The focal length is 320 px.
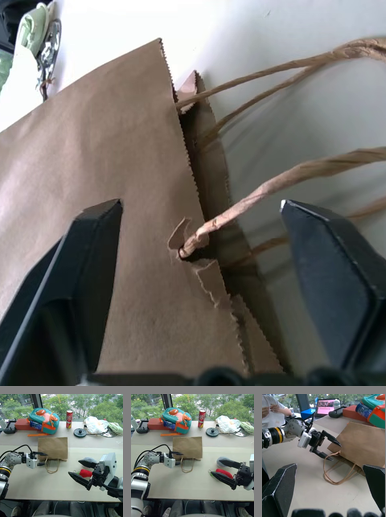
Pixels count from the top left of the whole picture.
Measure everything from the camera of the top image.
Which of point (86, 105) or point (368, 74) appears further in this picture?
point (86, 105)

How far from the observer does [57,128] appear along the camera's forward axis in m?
0.186

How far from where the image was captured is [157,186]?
13.5 centimetres

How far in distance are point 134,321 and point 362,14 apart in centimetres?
14.6

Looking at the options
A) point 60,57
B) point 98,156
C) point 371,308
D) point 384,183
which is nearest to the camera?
point 371,308

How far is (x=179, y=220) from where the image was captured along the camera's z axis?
12.5 cm

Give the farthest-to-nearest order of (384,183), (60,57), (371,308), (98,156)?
(60,57) > (98,156) > (384,183) > (371,308)

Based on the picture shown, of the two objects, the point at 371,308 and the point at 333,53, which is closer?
the point at 371,308

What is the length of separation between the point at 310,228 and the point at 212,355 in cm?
5.1

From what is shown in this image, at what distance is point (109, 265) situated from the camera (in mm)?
87

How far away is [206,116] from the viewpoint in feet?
0.611

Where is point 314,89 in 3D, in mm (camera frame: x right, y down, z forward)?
(51, -43, 135)

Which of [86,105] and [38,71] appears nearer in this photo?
[86,105]

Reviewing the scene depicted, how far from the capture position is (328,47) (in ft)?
0.441

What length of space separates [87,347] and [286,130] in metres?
0.116

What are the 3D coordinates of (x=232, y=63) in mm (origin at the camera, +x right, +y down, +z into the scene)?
(22, -73, 179)

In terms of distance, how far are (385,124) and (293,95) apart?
0.141 ft

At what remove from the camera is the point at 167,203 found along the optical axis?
130mm

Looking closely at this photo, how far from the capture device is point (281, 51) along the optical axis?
0.503 ft

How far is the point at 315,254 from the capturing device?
84 mm

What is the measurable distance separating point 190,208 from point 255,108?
6.6 cm

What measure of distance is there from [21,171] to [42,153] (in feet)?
0.064

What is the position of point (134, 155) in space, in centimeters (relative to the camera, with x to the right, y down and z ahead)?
(-2.8, -1.7, 14.7)
